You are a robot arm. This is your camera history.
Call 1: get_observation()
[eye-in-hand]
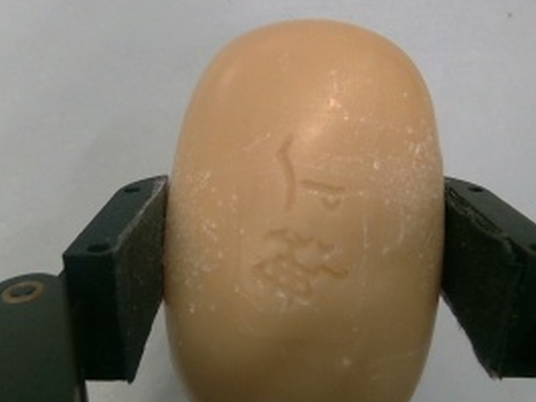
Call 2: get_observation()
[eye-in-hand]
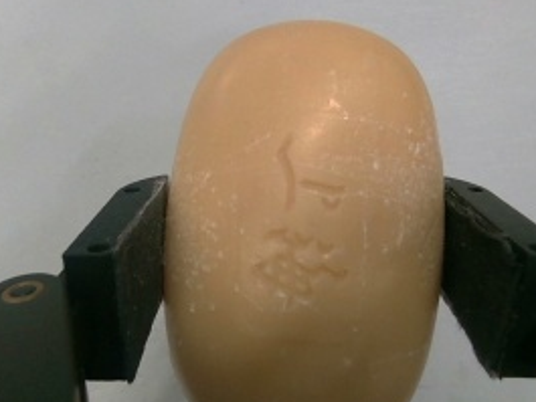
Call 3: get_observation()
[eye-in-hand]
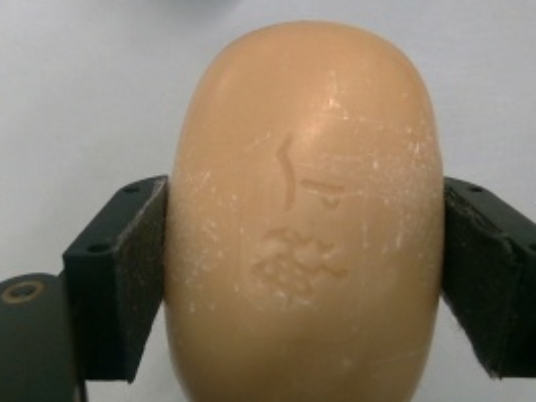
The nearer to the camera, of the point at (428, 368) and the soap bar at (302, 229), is the soap bar at (302, 229).
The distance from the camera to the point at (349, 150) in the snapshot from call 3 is 8.2 cm.
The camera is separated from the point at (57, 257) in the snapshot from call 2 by 15.3 cm.
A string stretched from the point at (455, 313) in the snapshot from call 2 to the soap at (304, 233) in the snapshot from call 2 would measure 4.0 cm.
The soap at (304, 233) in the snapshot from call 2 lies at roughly 7.9 cm from the camera.
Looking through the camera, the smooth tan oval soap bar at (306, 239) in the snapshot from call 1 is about 7.9 cm away.
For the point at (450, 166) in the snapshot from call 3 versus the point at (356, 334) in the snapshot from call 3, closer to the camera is the point at (356, 334) in the snapshot from call 3.
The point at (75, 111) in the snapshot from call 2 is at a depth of 16.2 cm.
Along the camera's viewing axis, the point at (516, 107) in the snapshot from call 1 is 16.0 cm out.
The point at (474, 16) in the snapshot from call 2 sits 16.9 cm from the camera.
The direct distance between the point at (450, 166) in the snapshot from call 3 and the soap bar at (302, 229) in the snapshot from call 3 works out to 11.8 cm.
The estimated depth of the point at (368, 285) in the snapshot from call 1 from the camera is 8.0 cm.
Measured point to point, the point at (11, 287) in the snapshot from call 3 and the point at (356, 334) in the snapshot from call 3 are 6.1 cm apart.
